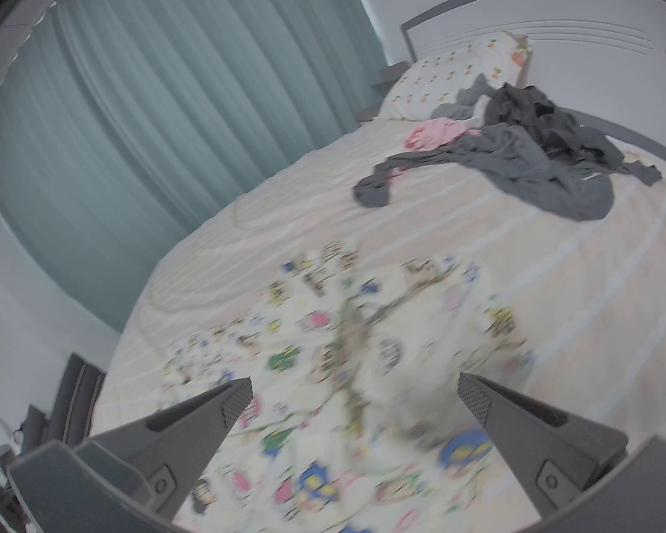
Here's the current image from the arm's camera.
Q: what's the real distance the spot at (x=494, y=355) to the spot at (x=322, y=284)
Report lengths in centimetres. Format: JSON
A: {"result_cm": 22.7}
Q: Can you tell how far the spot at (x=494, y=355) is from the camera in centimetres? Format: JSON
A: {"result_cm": 15.8}
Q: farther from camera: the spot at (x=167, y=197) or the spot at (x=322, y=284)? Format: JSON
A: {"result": "spot at (x=167, y=197)"}
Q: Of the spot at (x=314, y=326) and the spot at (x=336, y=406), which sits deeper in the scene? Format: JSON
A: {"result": "spot at (x=314, y=326)"}
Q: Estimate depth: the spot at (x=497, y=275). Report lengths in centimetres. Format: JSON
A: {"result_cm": 21.0}
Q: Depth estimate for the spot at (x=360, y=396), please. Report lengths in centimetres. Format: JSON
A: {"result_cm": 18.6}
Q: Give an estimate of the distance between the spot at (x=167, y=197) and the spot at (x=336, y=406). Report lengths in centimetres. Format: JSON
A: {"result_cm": 165.0}
